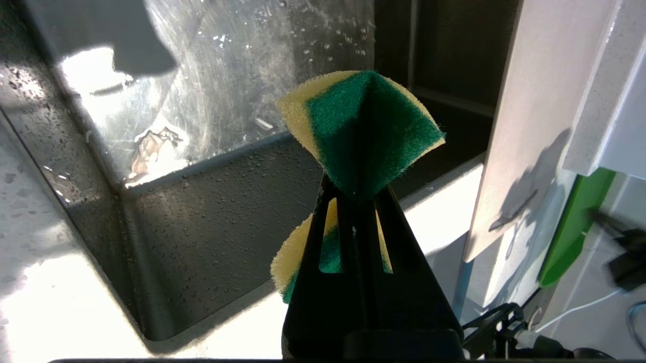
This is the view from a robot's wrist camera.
Give me the depth of the spot at pixel (481,73). Roughly is fine.
Answer: Around 46cm.
Estimate how far from the lens the spot at pixel (180,62) is. Roughly is fine.
Answer: Around 34cm.
Roughly how far is the spot at pixel (98,139) from the spot at pixel (481,73) in the actual scene? Roughly is fine.
Answer: Around 48cm.
How far would I have to move to get from the spot at pixel (180,62) to the spot at pixel (577,282) in a straight line? Roughly is fine.
Answer: Around 130cm.
